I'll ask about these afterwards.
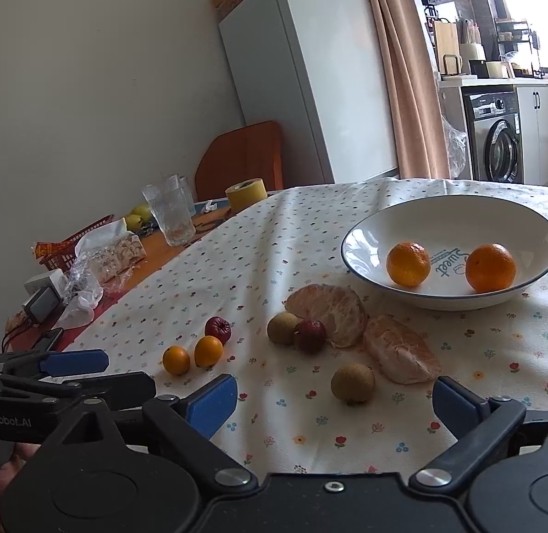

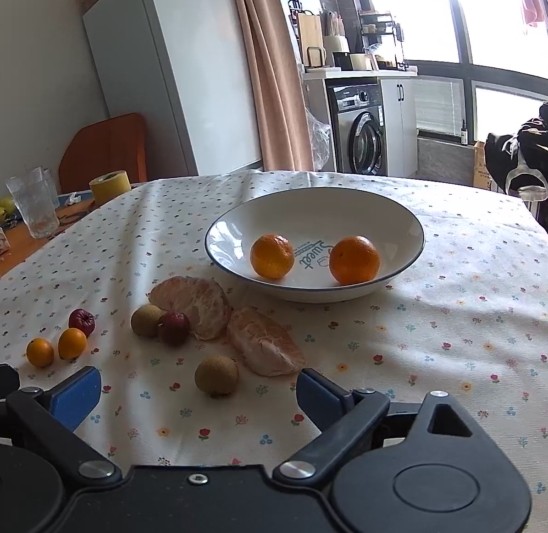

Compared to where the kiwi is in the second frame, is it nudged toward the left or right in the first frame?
right
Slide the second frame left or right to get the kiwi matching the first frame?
right
